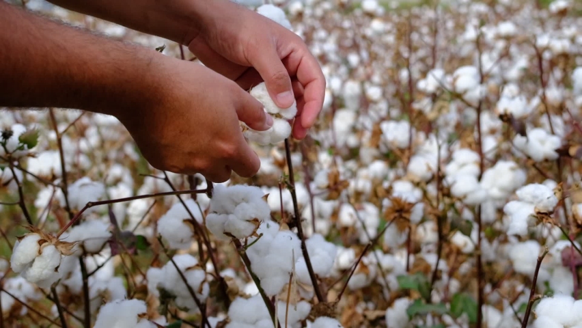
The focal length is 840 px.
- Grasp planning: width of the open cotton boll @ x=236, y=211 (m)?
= 0.06
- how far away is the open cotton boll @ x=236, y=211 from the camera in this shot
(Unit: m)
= 0.81
